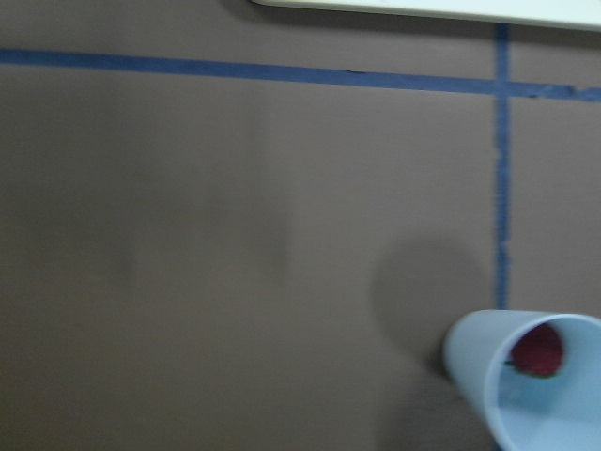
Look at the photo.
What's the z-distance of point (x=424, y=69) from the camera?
It's roughly 0.29 meters from the lens.

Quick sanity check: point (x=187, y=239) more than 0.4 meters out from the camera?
Nope.

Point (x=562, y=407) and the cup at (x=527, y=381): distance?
About 0.03 meters apart.

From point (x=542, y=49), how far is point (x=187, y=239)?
approx 0.26 meters

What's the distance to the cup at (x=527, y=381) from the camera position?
The cup at (x=527, y=381) sits about 0.27 meters away.

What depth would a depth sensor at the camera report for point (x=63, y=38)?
Around 0.28 meters.

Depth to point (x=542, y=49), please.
Maybe 0.29 meters.

